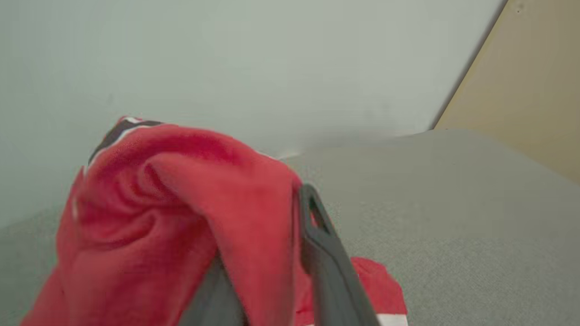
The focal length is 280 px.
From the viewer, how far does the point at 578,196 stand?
1.327 ft

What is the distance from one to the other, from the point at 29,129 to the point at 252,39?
37.8cm

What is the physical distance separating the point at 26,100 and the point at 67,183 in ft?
0.513

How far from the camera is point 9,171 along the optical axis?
395 millimetres

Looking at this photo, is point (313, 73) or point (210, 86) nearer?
point (210, 86)

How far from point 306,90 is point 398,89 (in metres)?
0.355

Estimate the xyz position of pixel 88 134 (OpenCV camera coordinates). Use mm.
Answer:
(-326, -46, 434)

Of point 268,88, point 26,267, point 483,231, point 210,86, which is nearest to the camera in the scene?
point 26,267

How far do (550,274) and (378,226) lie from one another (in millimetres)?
175

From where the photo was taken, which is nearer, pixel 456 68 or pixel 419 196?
pixel 419 196

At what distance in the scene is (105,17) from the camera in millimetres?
363

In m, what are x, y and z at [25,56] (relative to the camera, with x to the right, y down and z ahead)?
(-0.341, -0.138, 0.336)

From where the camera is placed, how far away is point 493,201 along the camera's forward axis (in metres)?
0.350

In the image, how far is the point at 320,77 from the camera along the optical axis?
64.3cm

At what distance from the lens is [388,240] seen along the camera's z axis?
26.3cm

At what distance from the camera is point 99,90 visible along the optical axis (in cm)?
40.8

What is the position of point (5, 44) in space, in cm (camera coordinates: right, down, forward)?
(-35.2, -14.7, 31.9)

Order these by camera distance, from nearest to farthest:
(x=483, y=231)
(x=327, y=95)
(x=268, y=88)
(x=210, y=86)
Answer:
(x=483, y=231) < (x=210, y=86) < (x=268, y=88) < (x=327, y=95)

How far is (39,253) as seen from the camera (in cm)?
19.9

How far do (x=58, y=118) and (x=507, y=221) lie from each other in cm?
62.6

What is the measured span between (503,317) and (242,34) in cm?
51.2

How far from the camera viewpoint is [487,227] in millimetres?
301

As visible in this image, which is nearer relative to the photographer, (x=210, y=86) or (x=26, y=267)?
(x=26, y=267)
